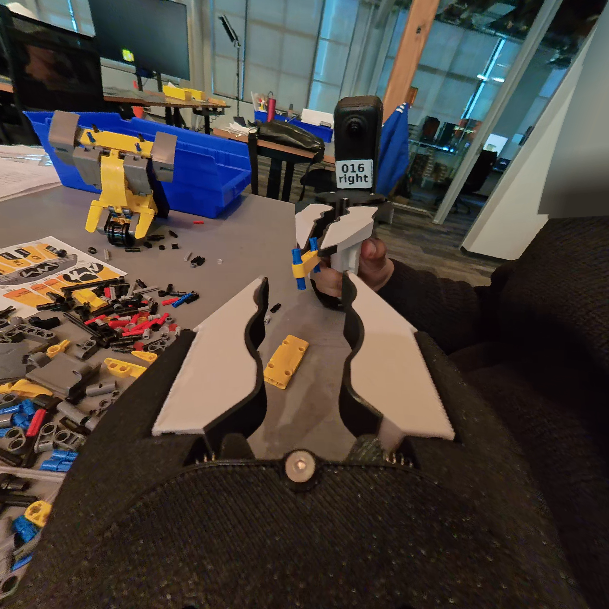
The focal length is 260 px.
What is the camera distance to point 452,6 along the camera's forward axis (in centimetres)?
387.0

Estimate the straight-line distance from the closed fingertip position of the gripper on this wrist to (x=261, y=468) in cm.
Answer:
11.2

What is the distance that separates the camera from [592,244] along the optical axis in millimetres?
184

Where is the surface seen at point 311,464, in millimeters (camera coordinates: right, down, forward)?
(2, 34, 54)

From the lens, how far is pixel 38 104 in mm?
1403

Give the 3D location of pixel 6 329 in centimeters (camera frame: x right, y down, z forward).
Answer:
(-23.3, 1.9, 19.9)

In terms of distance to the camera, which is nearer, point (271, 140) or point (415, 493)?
point (415, 493)

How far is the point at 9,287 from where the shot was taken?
24.2cm

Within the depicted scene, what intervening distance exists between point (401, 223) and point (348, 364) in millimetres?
3710

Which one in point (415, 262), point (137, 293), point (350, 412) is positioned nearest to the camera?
point (350, 412)

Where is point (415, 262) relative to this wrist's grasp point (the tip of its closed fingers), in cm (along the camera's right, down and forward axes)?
(105.0, -38.2, 227.5)

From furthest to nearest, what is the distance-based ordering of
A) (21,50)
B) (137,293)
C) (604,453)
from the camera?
(21,50), (137,293), (604,453)

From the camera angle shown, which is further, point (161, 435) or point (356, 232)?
point (356, 232)

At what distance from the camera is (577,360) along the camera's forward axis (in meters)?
0.187

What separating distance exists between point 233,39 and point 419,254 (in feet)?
14.812

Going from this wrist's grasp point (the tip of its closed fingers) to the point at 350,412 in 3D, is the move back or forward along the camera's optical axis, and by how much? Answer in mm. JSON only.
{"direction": "back", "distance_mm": 80}

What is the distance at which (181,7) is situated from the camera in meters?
3.758

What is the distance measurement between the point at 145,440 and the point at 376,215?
8.30 inches

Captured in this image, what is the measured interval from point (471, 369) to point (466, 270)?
8.882ft

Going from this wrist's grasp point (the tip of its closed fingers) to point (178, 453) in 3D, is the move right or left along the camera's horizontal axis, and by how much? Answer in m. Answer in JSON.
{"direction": "left", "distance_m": 0.029}

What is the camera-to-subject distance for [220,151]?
0.563 m

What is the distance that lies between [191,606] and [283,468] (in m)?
0.022

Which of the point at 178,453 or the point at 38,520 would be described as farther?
the point at 38,520

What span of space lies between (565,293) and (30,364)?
392mm

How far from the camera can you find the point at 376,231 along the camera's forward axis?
9.585 feet

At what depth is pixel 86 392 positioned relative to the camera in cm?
17.5

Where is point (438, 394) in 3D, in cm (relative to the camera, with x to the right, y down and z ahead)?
(3.7, 2.5, 7.1)
